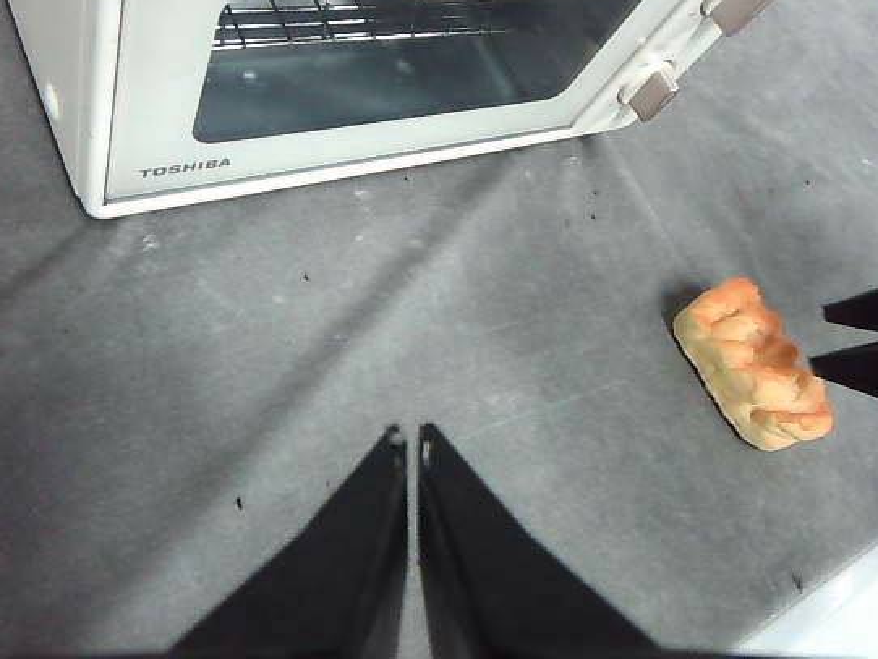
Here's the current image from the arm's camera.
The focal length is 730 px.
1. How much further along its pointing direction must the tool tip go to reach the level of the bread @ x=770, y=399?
260 millimetres
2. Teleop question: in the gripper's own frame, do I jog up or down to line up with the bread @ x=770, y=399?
down
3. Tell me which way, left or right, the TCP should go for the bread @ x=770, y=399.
right
